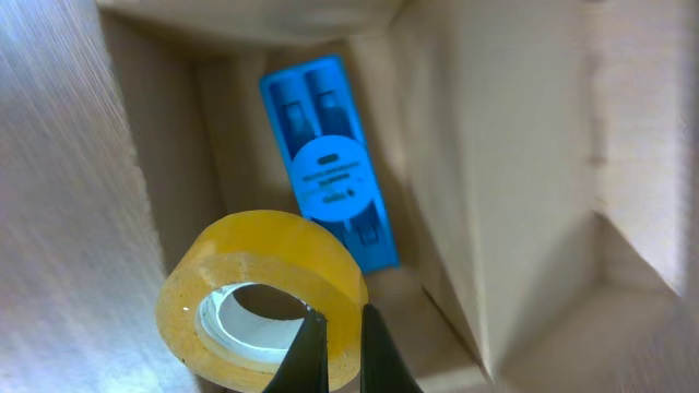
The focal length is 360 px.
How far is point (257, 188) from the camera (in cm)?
24.8
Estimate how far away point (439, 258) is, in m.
0.22
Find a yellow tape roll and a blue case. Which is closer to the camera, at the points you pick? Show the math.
Yellow tape roll: at (265, 247), depth ~ 8.7 cm
Blue case: at (307, 94), depth ~ 22.3 cm
Compare the depths: 8.7 < 22.3
Closer: yellow tape roll
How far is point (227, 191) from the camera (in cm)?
24.7
